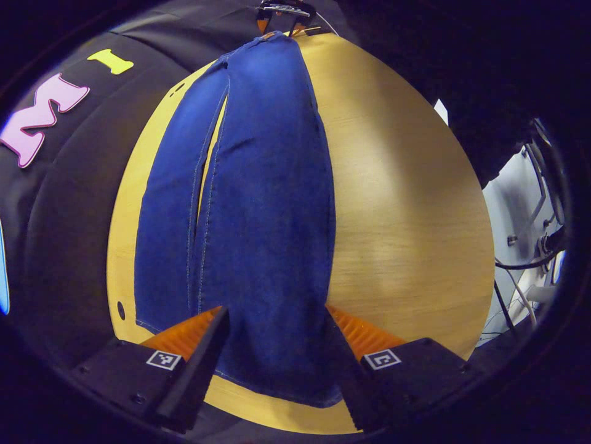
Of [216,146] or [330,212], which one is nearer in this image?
[330,212]

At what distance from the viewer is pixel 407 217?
0.480ft

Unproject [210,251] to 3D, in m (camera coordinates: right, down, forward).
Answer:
(-0.094, 0.037, 0.202)

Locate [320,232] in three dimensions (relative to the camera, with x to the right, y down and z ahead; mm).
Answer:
(22, 10, 171)

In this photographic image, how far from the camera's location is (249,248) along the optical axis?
0.183 meters

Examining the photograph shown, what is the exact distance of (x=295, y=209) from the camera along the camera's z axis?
0.178m

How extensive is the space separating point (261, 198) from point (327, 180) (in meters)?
0.067

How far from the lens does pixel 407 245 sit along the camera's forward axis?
0.142m

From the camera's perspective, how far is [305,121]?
0.199m

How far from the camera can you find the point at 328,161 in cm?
18.2

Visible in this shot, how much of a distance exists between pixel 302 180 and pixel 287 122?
0.302 ft

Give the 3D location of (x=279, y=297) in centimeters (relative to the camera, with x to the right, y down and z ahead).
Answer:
(-1.3, 7.5, 16.1)

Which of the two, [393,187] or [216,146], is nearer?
[393,187]

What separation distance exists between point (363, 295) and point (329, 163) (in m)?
0.139

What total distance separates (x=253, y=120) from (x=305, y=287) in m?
0.230

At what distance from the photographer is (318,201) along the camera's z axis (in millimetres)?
177

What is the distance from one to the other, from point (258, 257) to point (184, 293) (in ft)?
0.414

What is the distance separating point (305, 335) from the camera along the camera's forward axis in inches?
5.72

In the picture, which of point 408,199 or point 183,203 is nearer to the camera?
point 408,199

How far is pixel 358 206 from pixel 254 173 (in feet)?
0.373

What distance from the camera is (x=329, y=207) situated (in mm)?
174
